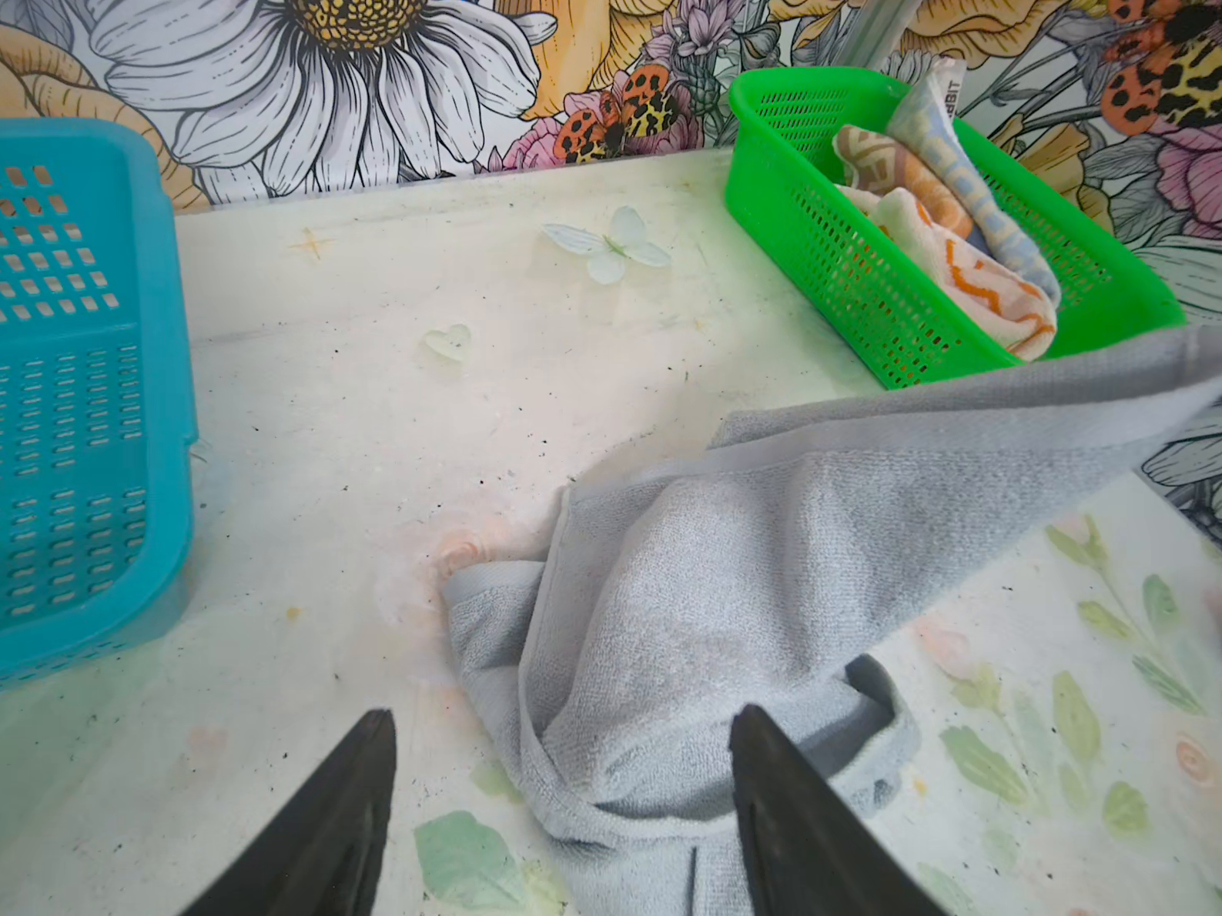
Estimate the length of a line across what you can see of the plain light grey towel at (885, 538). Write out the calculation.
Physical size ≈ 27.1 cm
Endpoints: (528, 802), (1166, 332)
Apparent size = √((1166 − 528)² + (802 − 332)²) = 792 px
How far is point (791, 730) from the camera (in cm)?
24.0
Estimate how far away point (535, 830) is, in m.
0.240
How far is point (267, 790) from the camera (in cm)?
22.7
